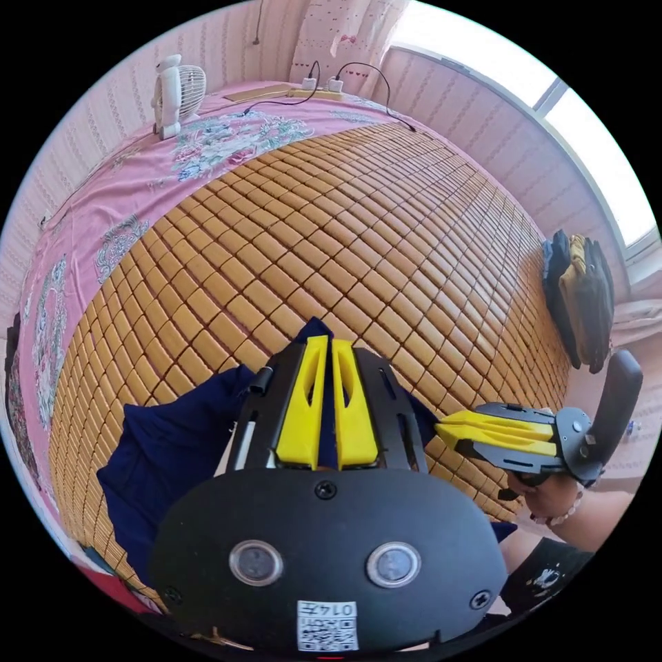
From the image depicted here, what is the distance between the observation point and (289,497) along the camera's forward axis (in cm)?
4.3

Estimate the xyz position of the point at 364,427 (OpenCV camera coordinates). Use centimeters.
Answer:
(1.1, 3.5, 7.1)

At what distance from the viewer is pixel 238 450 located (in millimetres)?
59

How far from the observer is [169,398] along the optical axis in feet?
0.530

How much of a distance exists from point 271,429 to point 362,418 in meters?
0.036

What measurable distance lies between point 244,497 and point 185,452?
0.616 ft

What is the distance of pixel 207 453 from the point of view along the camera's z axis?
153 millimetres

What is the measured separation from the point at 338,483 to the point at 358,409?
0.112ft

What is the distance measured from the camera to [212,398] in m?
0.162

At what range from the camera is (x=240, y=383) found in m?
0.170

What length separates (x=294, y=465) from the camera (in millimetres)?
59

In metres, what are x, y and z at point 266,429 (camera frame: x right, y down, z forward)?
(-0.026, 0.035, 0.066)

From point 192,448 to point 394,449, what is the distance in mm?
208

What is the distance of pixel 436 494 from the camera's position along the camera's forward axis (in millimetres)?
42

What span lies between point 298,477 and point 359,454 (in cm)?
2.4

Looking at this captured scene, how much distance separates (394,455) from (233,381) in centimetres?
16.2

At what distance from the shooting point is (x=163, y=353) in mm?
170

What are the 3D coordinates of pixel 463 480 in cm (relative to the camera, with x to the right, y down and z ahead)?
(17.5, 19.6, 18.5)
